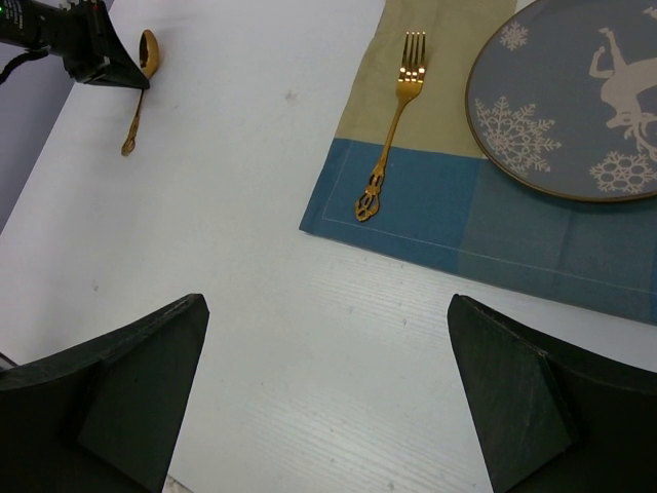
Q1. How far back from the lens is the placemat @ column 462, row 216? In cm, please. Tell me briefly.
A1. The distance from the camera to the placemat @ column 462, row 216 is 35.9 cm.

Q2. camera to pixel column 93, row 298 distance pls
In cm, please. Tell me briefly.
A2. The camera is separated from pixel column 93, row 298 by 52.8 cm.

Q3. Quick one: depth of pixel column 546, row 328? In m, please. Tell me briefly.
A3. Looking through the camera, pixel column 546, row 328 is about 0.307 m away.

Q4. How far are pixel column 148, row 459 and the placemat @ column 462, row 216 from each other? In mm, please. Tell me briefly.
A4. Pixel column 148, row 459 and the placemat @ column 462, row 216 sit about 317 mm from each other.

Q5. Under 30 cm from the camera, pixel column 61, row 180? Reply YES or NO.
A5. NO

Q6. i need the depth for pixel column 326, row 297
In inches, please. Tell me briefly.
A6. Seen from the camera, pixel column 326, row 297 lies at a depth of 15.4 in.

